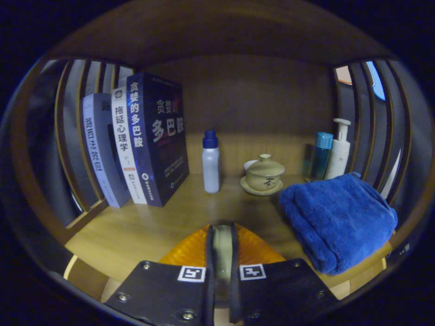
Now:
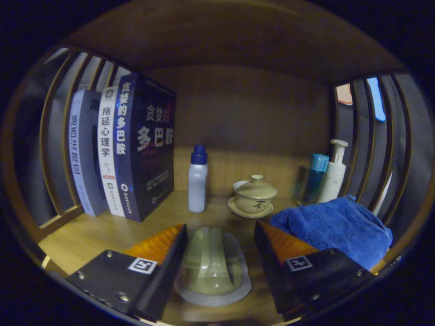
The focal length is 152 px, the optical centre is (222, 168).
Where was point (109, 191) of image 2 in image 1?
[130, 181]
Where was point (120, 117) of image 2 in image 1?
[134, 114]
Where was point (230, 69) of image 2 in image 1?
[229, 57]
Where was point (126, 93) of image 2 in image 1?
[135, 92]
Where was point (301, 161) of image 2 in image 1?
[307, 139]
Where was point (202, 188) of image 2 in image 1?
[216, 170]
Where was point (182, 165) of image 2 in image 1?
[195, 149]
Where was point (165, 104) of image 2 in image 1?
[173, 97]
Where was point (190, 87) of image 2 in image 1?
[193, 77]
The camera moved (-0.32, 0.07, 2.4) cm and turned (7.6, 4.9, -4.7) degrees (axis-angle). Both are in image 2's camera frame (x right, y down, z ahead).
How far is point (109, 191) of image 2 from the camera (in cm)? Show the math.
In image 1: (130, 181)
Lens distortion: too large to triangulate
Depth ~ 19.7 cm
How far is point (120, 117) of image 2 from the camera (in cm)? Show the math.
In image 1: (134, 114)
Lens distortion: too large to triangulate
Depth ~ 16.5 cm
